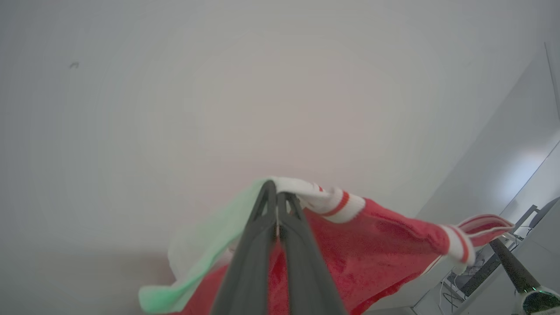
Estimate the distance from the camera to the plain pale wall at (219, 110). 27.0 centimeters
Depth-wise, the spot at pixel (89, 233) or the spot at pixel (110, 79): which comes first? The spot at pixel (110, 79)
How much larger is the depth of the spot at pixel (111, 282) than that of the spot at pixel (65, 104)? 9.3 centimeters
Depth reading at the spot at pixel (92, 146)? 23.5 centimeters
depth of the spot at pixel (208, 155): 29.2 centimeters
